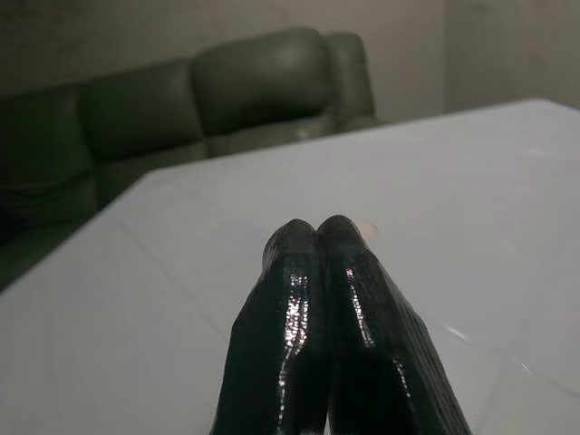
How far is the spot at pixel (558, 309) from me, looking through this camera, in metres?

about 0.219 m

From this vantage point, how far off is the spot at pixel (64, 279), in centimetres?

about 37.7 cm

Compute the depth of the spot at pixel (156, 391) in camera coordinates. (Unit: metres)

about 0.221 m

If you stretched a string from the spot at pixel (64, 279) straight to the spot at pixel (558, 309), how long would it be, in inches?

about 16.7 in

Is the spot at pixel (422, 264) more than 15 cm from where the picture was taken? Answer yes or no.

yes

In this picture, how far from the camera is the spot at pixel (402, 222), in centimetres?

about 34.7 cm

